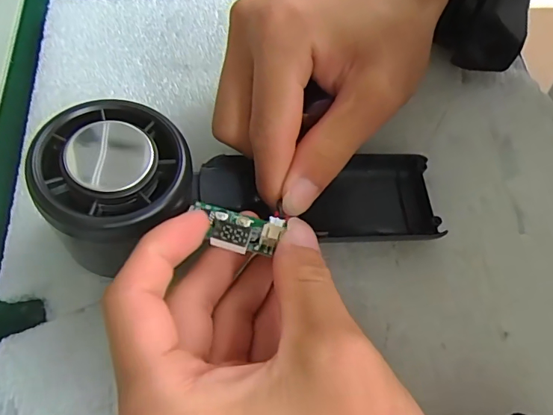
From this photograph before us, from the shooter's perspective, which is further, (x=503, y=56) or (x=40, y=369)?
(x=503, y=56)

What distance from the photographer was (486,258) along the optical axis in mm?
203

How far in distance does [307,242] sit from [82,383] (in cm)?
10.8

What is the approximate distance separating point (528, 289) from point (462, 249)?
0.032m

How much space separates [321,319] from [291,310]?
12 mm

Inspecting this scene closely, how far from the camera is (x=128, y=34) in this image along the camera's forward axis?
251 mm

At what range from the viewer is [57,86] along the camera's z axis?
0.235m

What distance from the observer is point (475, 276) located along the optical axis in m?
0.200

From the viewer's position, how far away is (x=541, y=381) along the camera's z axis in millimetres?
182

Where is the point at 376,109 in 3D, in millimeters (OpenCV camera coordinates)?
(37, -37, 167)

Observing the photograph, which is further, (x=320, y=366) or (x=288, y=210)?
(x=288, y=210)

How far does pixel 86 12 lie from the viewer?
0.834 ft

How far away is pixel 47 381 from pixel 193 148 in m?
0.123

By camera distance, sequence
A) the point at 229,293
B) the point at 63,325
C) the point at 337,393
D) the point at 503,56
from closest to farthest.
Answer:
the point at 337,393 → the point at 229,293 → the point at 63,325 → the point at 503,56

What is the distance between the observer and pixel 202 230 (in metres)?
0.149

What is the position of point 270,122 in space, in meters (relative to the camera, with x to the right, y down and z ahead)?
(-0.002, -0.031, 0.164)

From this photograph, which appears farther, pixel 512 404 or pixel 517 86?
pixel 517 86

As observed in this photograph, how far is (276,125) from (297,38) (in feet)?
0.102

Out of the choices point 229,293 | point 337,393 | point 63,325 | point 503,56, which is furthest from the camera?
point 503,56

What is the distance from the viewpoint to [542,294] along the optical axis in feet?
0.645

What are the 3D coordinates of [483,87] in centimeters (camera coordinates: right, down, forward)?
(11.3, -6.6, 24.3)

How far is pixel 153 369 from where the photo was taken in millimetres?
112

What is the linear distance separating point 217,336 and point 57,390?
7.4 cm
